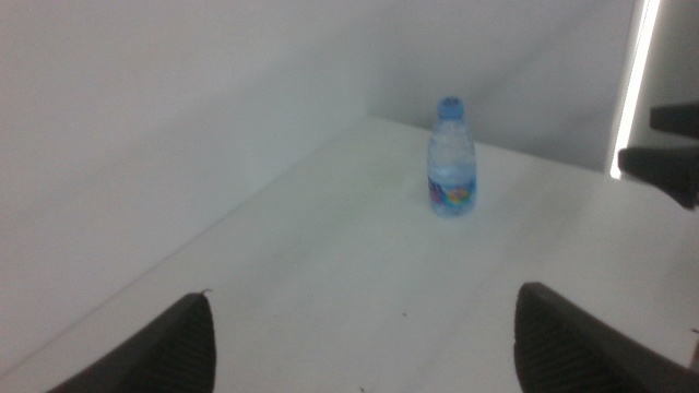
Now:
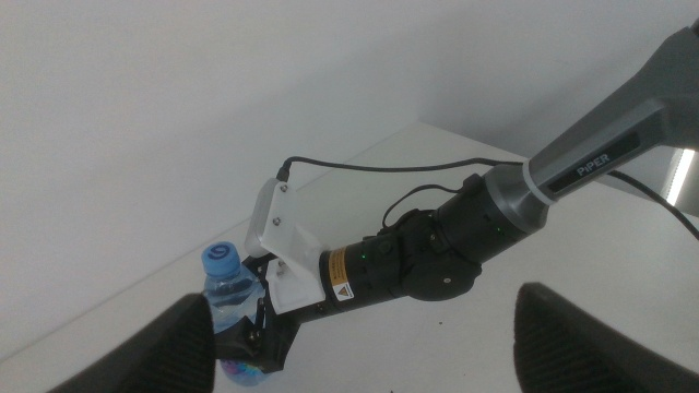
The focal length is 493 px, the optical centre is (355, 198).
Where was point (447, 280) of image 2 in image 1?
moved
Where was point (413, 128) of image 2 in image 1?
[363, 121]
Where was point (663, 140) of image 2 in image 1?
moved
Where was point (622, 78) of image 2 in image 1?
[557, 53]
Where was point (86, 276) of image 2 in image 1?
[41, 308]
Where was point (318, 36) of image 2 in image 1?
[255, 39]
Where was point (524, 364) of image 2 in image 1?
on the gripper
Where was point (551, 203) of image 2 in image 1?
moved
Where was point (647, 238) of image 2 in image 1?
[593, 206]
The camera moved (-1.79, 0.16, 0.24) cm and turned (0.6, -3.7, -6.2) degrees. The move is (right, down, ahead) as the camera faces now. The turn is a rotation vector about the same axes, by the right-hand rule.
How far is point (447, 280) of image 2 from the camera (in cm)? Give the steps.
In image 1: it moved, so can't triangulate
Depth by eye ≈ 38.4 cm
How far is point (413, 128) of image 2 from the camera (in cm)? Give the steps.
In image 1: (363, 121)
Lens distortion: small
Corrected for the turn = (363, 121) rotated by (-0.6, 3.7, 6.2) degrees = (403, 129)
Shift in x = 403 − 413 = -10 px
Pixels from centre = 403 − 355 = 48 px
Depth = (focal length × move right − pixels from centre × move ahead) / shift = (493 × (-1.79) − 48 × 0.24) / (-10) = (-882.47 − 11.52) / (-10) = -893.99 / (-10) = 89.4 cm
